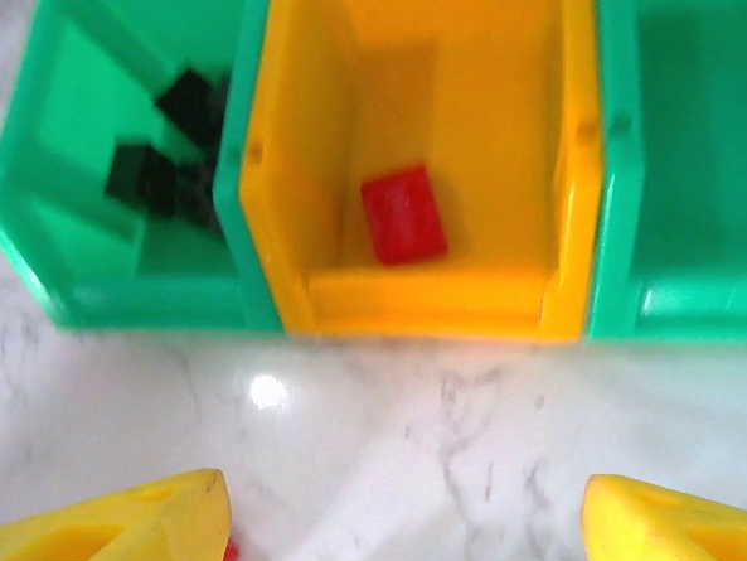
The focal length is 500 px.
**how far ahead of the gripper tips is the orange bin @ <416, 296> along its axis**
Approx. 10.5 centimetres.

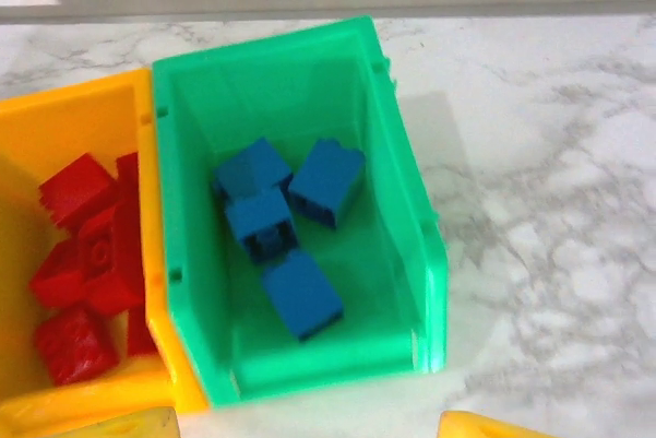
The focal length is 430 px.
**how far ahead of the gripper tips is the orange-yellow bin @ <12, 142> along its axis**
Approx. 18.7 centimetres.

